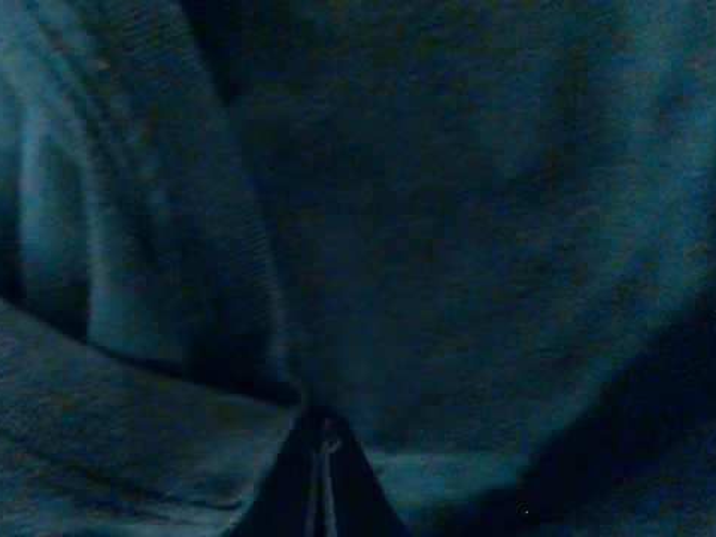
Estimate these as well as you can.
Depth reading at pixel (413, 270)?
Roughly 9.1 centimetres.
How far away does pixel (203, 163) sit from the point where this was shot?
Roughly 9.0 centimetres.
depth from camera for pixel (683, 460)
Roughly 8.3 centimetres.
